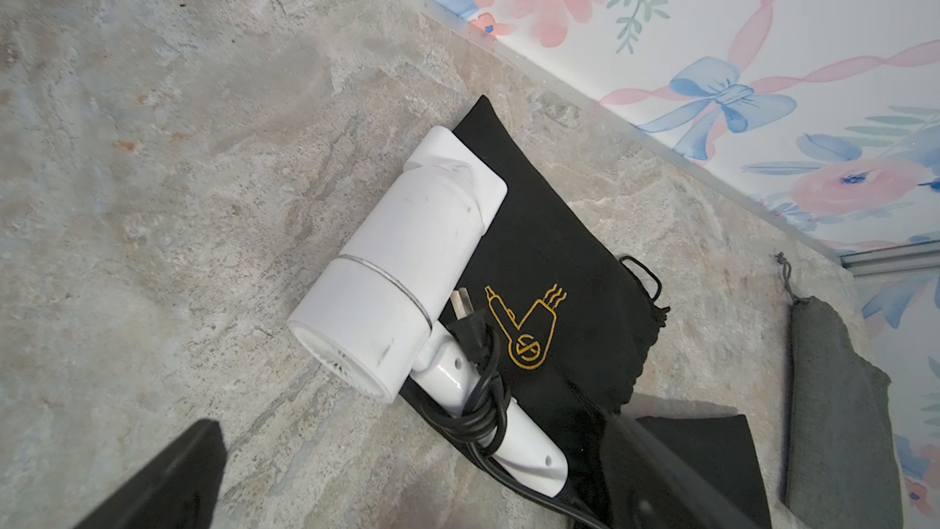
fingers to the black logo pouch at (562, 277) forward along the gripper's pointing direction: 20.5 cm
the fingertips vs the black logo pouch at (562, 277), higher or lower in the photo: lower
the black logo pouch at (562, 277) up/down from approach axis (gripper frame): 10.6 cm down
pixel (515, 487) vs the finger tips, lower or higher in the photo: lower
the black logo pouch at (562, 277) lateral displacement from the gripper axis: 12.1 cm to the right
